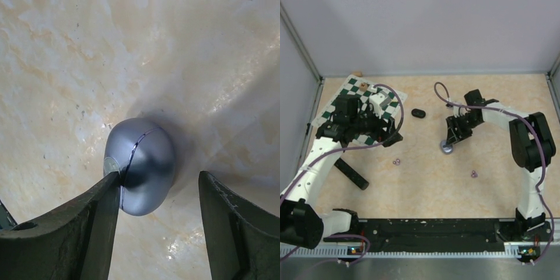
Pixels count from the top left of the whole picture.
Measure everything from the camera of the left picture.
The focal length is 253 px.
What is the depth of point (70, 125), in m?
0.21
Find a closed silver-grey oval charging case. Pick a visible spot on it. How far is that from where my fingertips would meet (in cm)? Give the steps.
Where the fingertips would meet: at (160, 176), depth ≈ 14.9 cm
Closed silver-grey oval charging case: at (141, 166), depth ≈ 14.2 cm
Ahead = object depth − fingertip depth = 14.2 − 14.9 = -0.7 cm
Right of the fingertips ≈ -1.0 cm
Down from the fingertips ≈ -0.7 cm
Total distance = √(ahead² + right² + down²) = √((-0.7)² + (-1.0)² + (-0.7)²) = 1.4 cm
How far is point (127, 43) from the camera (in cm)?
14.9
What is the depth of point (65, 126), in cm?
21.2
